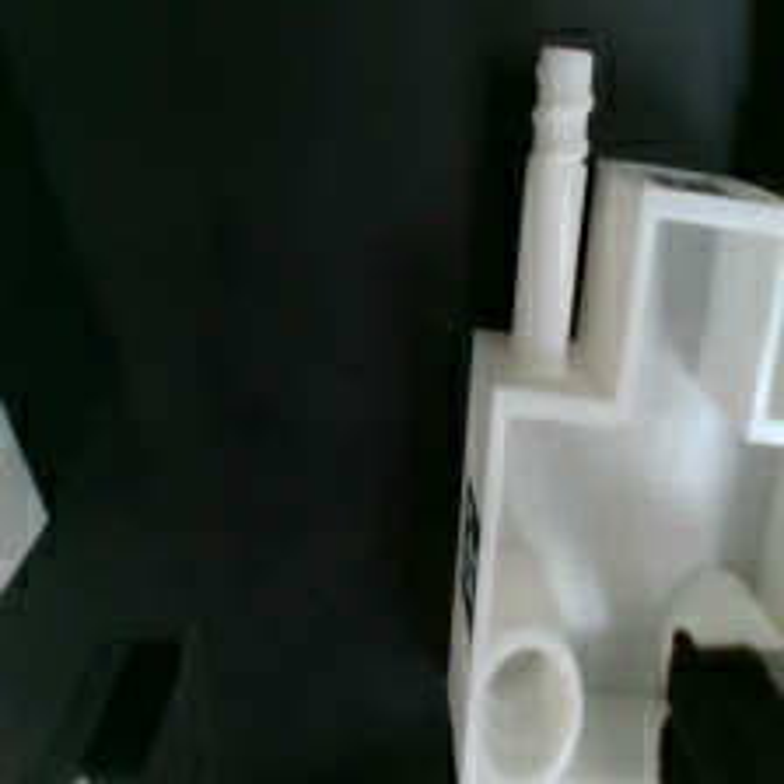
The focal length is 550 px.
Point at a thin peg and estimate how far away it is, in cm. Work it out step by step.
Pixel: (561, 194)
Endpoints: (522, 207), (581, 213)
Apparent size = sqrt((581 - 522)^2 + (213 - 207)^2) = 59 px
Physical size ≈ 1.5 cm
Distance from the camera = focal length * physical size / apparent size = 550 * 1.5 / 59 = 14.0 cm
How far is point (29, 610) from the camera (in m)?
0.176
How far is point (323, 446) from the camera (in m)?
0.169
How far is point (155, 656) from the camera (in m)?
0.076
